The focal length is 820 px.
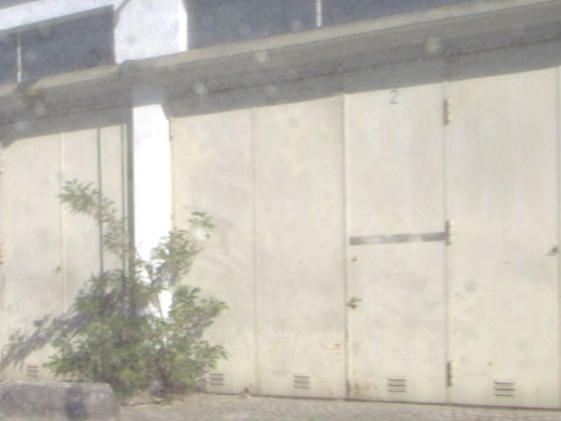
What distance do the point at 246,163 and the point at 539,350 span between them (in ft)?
12.3

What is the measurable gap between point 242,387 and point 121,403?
2.01m

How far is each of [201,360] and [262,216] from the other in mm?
1822

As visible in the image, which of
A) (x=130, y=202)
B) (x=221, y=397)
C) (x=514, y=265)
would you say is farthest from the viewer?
(x=130, y=202)

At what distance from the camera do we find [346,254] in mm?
9514

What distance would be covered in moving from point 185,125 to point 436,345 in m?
3.90

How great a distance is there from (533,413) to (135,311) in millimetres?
4713

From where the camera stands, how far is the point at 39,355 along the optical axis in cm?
1085

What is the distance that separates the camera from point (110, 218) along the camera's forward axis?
10.5m

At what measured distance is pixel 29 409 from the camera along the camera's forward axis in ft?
26.1

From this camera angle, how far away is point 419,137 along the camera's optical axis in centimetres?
933

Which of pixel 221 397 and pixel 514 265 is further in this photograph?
pixel 221 397

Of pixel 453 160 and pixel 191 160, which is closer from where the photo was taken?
pixel 453 160

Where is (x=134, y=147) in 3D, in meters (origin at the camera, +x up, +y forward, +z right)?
(0.77, 10.42, -1.85)

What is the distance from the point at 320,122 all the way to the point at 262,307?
2.13 meters

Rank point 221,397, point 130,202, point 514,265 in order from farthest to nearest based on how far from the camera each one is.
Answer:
1. point 130,202
2. point 221,397
3. point 514,265

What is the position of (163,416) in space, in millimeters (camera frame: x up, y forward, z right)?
(-2091, 8565, -1239)

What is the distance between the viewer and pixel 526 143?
8998mm

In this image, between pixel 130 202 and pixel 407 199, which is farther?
pixel 130 202

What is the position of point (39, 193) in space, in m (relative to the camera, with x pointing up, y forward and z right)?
(0.24, 11.02, -3.29)

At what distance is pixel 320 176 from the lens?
31.7ft

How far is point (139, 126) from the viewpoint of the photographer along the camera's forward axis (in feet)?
34.0

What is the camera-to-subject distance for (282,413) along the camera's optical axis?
349 inches
